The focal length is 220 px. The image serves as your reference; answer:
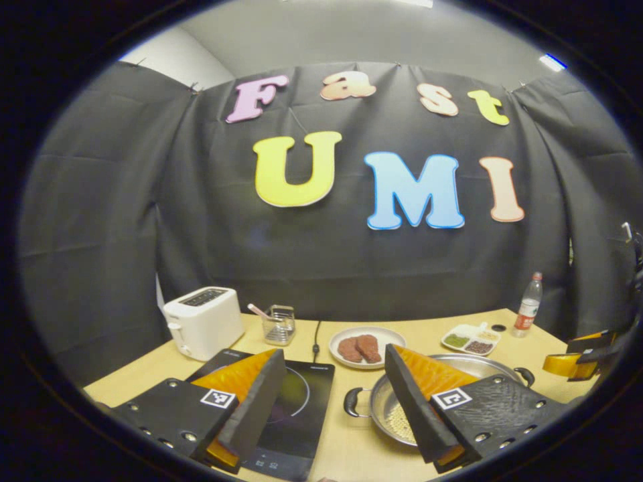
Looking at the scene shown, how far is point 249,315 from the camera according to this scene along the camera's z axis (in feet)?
2.498

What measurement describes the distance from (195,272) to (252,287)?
285 millimetres

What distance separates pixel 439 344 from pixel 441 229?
457 millimetres

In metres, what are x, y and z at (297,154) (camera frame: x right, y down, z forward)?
(-0.099, -0.384, 0.772)

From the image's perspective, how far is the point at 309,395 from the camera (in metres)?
0.285

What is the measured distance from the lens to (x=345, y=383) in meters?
0.369

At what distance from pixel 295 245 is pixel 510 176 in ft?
3.292

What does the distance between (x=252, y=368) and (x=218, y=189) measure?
33.86 inches

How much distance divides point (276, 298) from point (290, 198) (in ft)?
1.411

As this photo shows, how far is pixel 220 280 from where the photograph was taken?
800mm

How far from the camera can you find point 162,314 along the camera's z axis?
0.735 m

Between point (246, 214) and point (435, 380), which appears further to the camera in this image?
point (246, 214)

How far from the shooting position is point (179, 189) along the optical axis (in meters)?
0.813

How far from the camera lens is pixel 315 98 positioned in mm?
781

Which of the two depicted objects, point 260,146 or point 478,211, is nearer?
point 478,211

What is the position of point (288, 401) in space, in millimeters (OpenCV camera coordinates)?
(-64, 311, 267)

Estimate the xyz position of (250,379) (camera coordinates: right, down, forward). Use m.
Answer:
(-0.045, 0.094, 0.099)

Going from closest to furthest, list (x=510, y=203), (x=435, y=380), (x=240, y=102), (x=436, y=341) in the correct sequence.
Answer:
(x=435, y=380), (x=436, y=341), (x=510, y=203), (x=240, y=102)

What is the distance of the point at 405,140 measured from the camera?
2.360ft

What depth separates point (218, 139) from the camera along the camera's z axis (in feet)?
2.676

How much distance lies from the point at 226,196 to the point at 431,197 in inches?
31.43

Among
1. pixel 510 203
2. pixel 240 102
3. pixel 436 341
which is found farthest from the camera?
pixel 240 102
